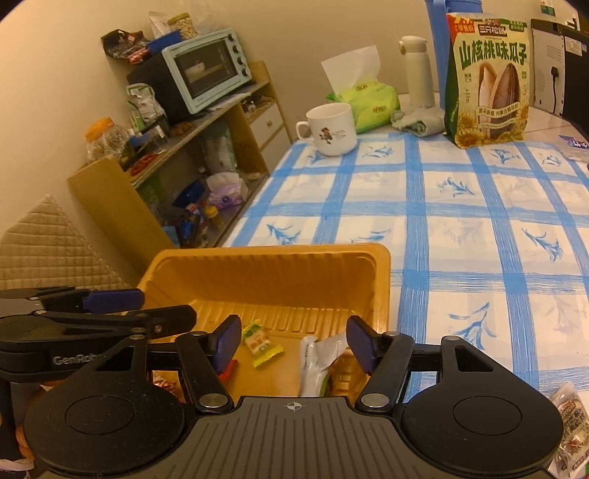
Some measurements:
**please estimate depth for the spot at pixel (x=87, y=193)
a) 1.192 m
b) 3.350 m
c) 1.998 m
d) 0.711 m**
d) 0.711 m

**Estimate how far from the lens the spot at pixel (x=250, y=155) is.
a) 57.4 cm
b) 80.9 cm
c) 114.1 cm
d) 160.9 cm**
c) 114.1 cm

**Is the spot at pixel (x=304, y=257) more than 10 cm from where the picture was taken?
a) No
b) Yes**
b) Yes

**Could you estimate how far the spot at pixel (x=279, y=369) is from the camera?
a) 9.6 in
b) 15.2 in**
a) 9.6 in

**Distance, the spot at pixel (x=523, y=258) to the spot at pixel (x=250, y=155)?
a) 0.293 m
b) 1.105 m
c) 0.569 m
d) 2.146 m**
b) 1.105 m

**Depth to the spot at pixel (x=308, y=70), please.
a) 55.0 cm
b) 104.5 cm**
b) 104.5 cm

